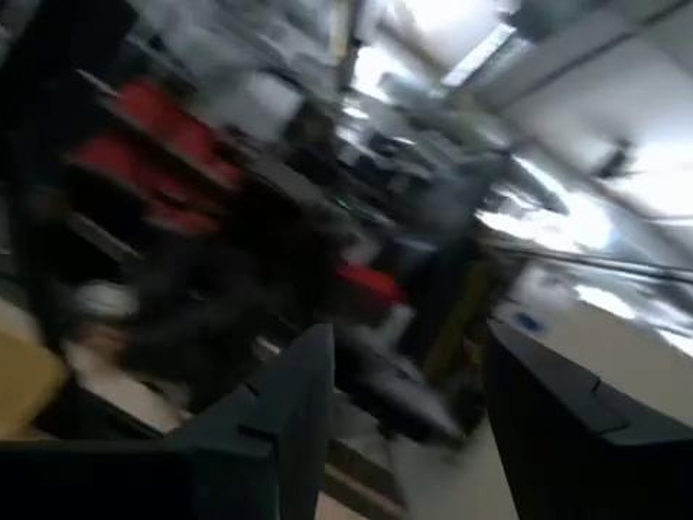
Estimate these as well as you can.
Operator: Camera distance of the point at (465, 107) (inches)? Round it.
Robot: About 169 inches.
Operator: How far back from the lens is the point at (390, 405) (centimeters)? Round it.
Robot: About 86 centimeters.
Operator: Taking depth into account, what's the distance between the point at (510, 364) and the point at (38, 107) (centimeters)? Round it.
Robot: About 49 centimeters.
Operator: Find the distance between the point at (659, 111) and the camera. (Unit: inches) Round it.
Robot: About 127 inches.
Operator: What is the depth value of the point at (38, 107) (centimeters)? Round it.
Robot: About 43 centimeters.
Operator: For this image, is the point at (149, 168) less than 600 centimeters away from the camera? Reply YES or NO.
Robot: YES.
